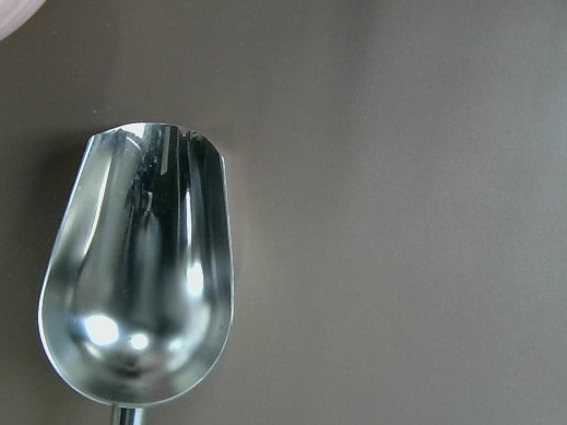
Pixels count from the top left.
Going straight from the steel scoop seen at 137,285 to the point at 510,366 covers 23 cm.
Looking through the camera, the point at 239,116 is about 29 cm away.
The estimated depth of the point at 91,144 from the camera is 26 cm.
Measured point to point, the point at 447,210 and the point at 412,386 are 11 cm apart.
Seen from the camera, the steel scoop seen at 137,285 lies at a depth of 27 cm.
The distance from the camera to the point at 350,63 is 28 cm.
